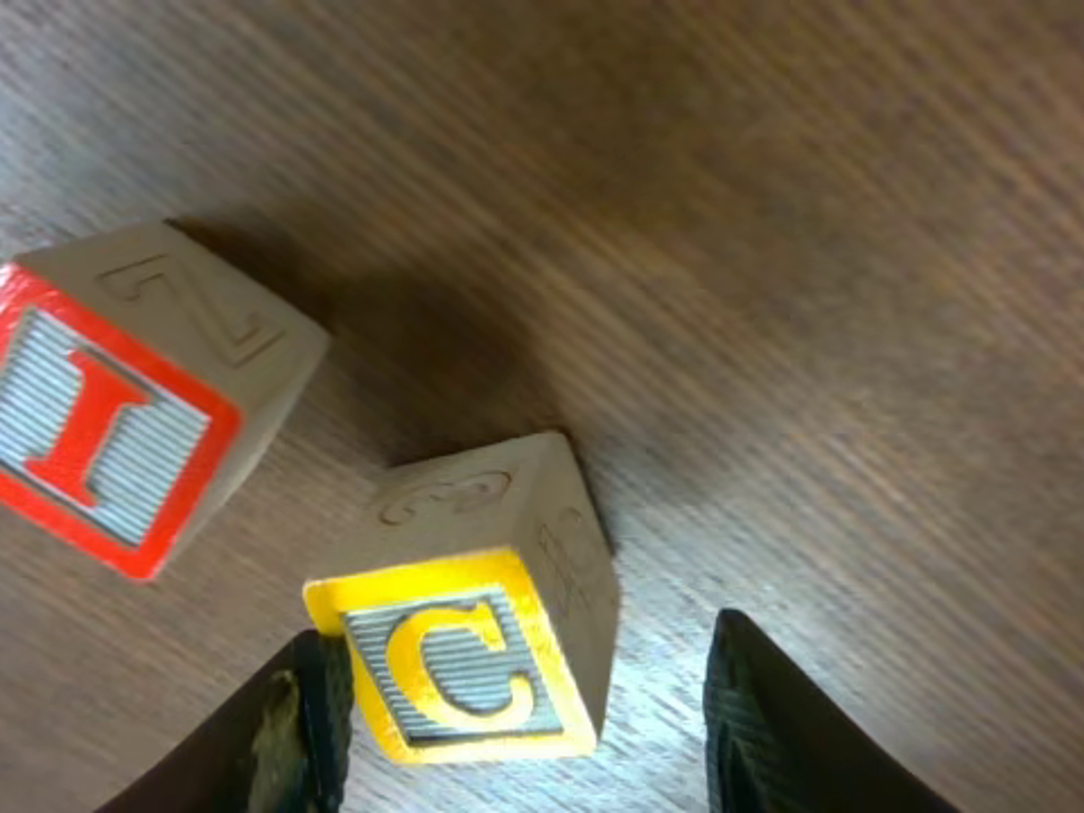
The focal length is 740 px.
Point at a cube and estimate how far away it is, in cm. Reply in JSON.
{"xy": [136, 364], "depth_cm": 7.9}
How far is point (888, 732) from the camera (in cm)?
12.4
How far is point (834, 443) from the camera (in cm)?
10.6
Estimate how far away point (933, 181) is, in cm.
9.2
